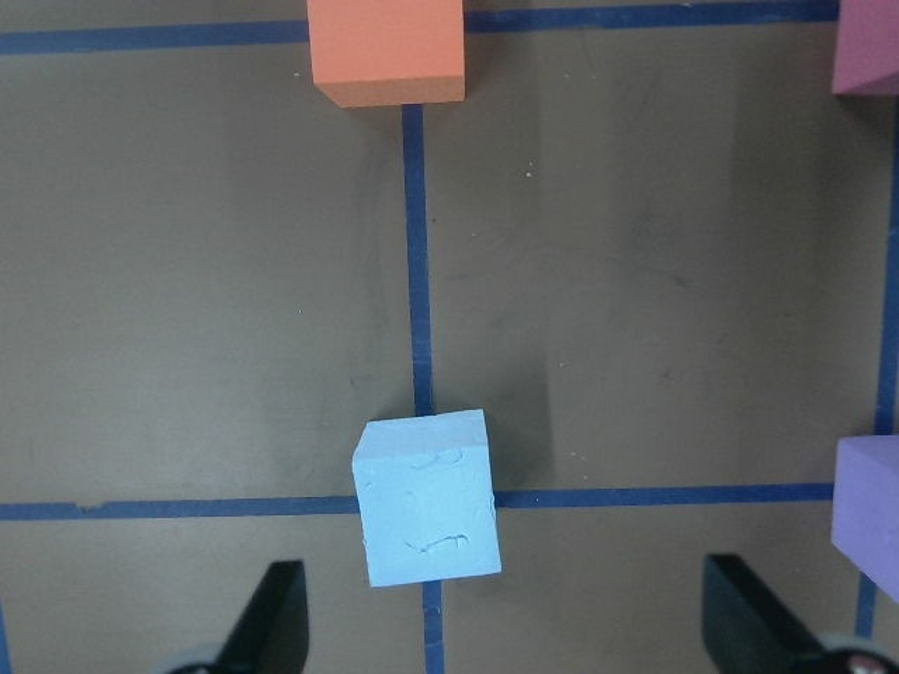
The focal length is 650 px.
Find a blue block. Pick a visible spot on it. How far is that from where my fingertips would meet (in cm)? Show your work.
Where the fingertips would meet: at (500, 572), depth ≈ 16.0 cm
Blue block: at (423, 466), depth ≈ 28.2 cm
Ahead = object depth - fingertip depth = 28.2 - 16.0 = 12.2 cm
Right of the fingertips ≈ -2.4 cm
Down from the fingertips ≈ -0.2 cm
Straight-line distance = √(ahead² + right² + down²) = √(12.2² + (-2.4)² + (-0.2)²) = 12.4 cm
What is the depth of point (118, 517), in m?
0.351
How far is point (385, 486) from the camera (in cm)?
28.3
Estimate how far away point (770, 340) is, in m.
0.329
